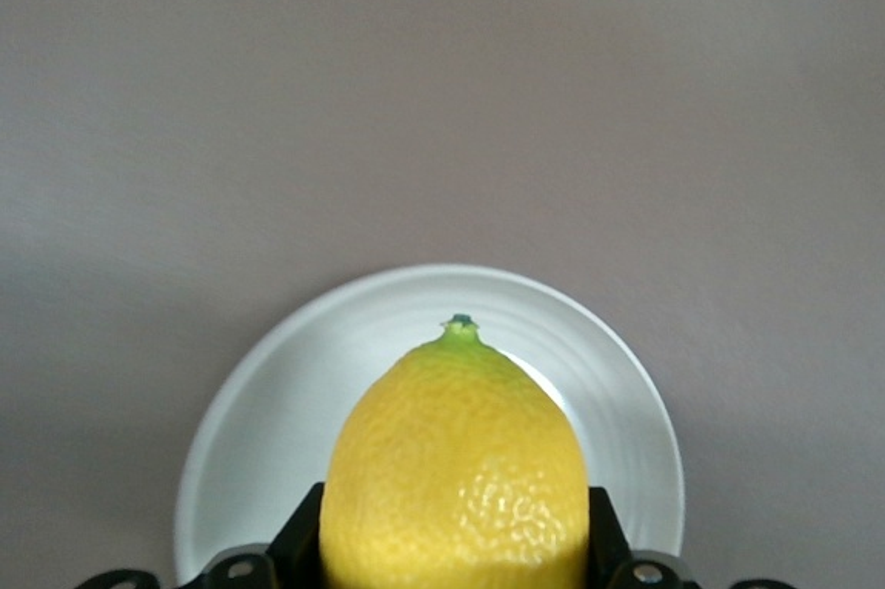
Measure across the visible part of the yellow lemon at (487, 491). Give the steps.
True size ~ 5.9 cm
Edge pixels: (323, 491), (588, 491)
Size in the image = 588 - 323 = 265 px
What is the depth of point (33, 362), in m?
0.22
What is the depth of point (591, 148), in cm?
27.4
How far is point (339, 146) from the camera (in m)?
0.25
